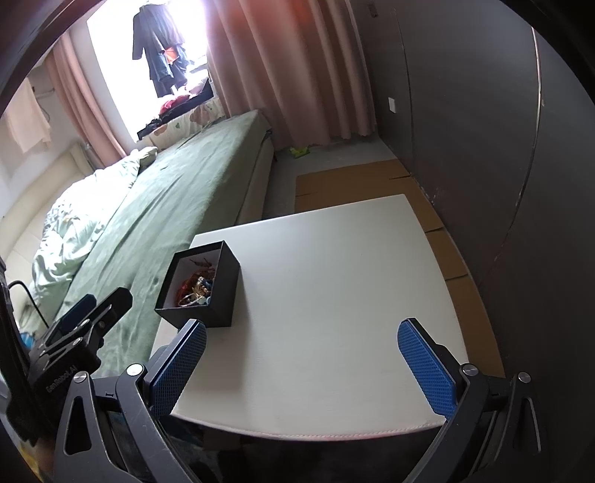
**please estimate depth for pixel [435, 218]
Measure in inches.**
33.8

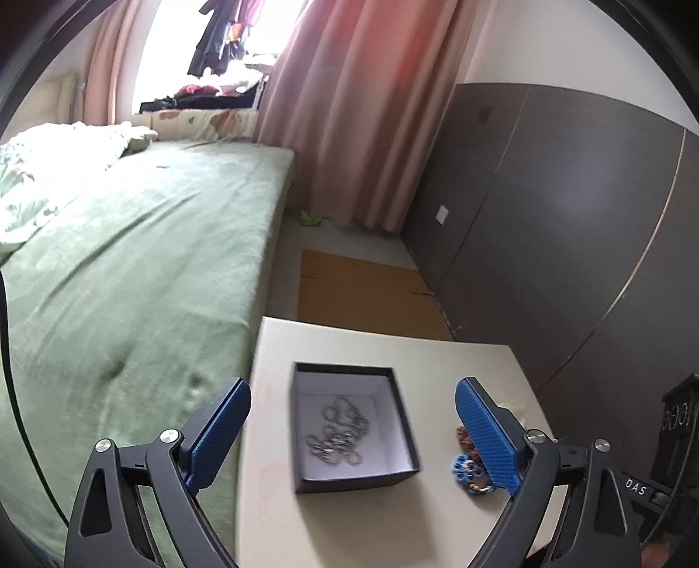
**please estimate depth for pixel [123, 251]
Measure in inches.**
13.9

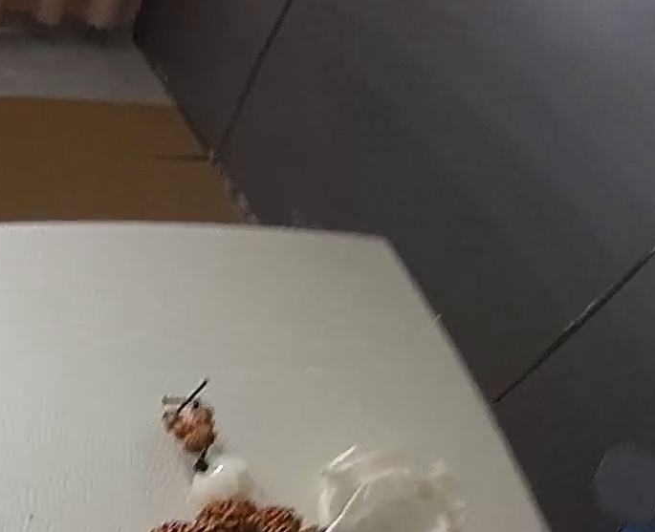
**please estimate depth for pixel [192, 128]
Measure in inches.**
49.0

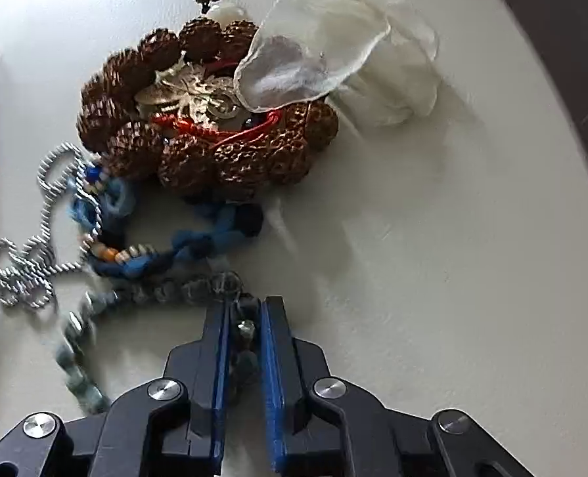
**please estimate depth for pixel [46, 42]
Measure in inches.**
6.7

